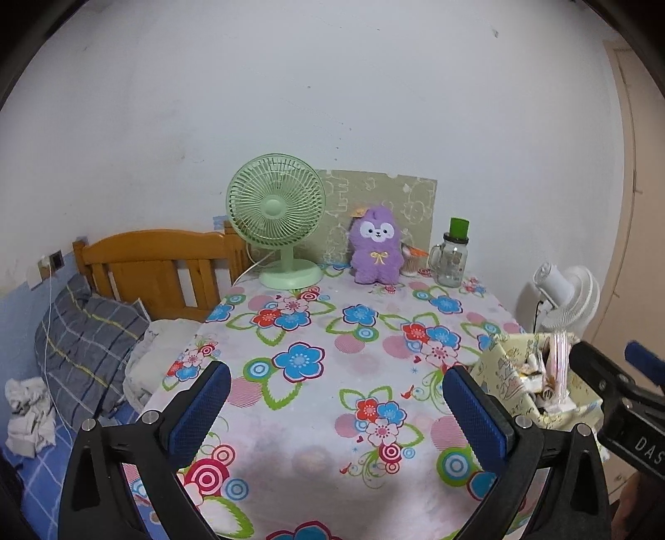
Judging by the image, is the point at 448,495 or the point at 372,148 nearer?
the point at 448,495

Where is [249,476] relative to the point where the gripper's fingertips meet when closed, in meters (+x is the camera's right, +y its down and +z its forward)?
(-0.095, 0.174, 0.088)

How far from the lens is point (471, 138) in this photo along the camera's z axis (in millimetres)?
605

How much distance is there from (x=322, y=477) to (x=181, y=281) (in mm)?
853

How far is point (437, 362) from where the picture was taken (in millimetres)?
401

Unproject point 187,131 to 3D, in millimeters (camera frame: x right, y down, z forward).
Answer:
(-473, -510, 600)

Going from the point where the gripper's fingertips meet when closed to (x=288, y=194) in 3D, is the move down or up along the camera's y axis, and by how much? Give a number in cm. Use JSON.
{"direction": "up", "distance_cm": 23.1}

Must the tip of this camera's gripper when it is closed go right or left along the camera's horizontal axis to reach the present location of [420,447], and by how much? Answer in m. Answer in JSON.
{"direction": "right", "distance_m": 0.105}

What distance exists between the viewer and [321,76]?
0.543 meters

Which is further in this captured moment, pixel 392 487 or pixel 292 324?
pixel 292 324

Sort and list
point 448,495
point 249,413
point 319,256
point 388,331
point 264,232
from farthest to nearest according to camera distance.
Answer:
point 319,256, point 264,232, point 388,331, point 249,413, point 448,495

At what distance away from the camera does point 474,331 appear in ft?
1.576

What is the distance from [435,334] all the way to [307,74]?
764mm

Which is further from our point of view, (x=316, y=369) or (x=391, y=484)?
(x=316, y=369)

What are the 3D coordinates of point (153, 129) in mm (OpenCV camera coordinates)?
(-624, -554, 581)

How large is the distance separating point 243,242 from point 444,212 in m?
0.628

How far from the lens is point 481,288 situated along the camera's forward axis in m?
0.675

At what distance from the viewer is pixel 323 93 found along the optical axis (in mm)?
570

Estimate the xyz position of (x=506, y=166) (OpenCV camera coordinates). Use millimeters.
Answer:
(565, -407, 631)

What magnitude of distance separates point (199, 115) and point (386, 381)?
2.884 ft

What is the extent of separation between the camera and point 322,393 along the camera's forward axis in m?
0.345

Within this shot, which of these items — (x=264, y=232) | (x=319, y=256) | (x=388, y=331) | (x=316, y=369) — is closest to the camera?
(x=316, y=369)

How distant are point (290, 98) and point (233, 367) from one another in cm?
70.6

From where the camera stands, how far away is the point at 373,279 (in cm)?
66.6

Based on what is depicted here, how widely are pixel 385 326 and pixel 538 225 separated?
0.758 m

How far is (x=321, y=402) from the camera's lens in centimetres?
33.0

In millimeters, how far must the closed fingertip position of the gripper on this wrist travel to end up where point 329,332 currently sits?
354
